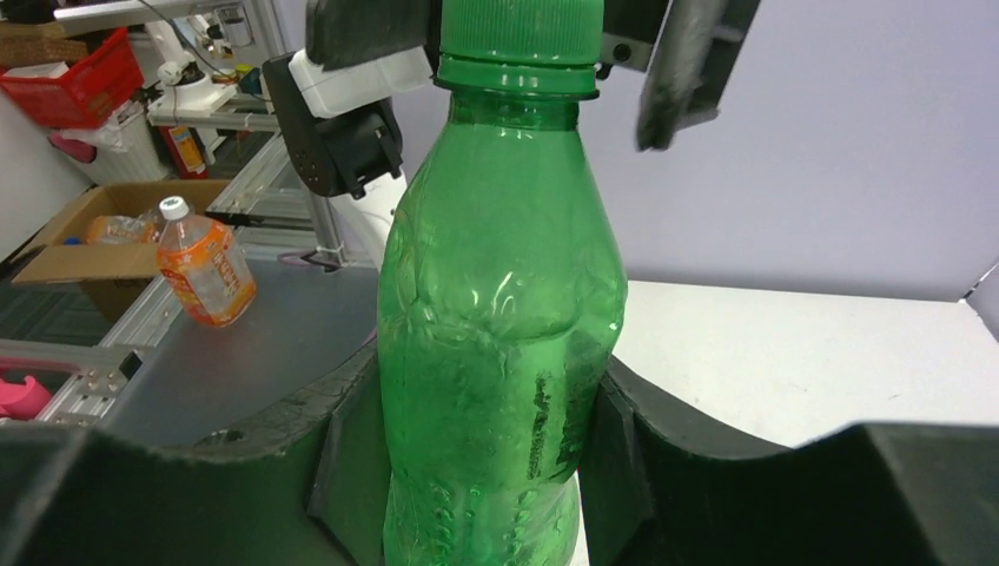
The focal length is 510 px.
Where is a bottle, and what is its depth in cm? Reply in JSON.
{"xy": [504, 283], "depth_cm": 9.5}
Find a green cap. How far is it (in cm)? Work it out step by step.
Pixel: (518, 44)
Edge pixels: (440, 40), (599, 49)
Size in the image = √((599 − 440)² + (49 − 40)²) = 159 px
True size ≈ 2.9 cm
Depth = focal length × true size ÷ size in the image = 510 × 2.9 ÷ 159 = 9.3 cm
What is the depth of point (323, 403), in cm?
9.2
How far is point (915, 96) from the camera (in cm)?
61.3
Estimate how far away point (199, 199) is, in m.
1.41
